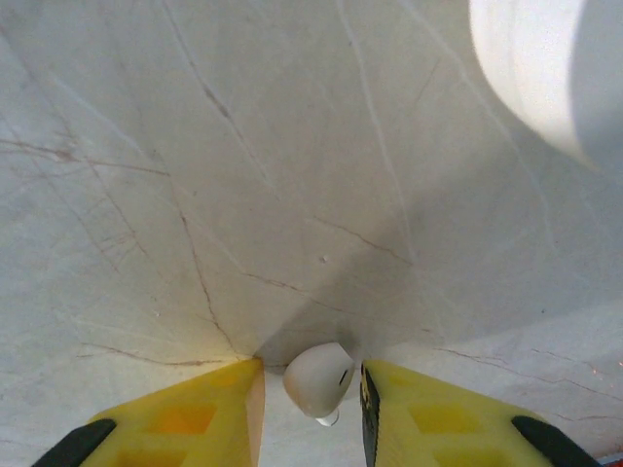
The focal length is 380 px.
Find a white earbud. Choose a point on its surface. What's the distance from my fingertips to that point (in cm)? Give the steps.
Where the fingertips would meet: pixel (313, 379), depth ≈ 9.3 cm
White earbud: pixel (313, 377), depth ≈ 8.4 cm
Ahead = object depth − fingertip depth = 8.4 − 9.3 = -0.9 cm
Right of the fingertips ≈ 0.0 cm
Down from the fingertips ≈ -0.4 cm
Straight-line distance = √(ahead² + right² + down²) = √((-0.9)² + 0.0² + (-0.4)²) = 1.0 cm
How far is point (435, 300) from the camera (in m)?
0.084
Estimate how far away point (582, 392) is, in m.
0.121
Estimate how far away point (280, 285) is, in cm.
7.6
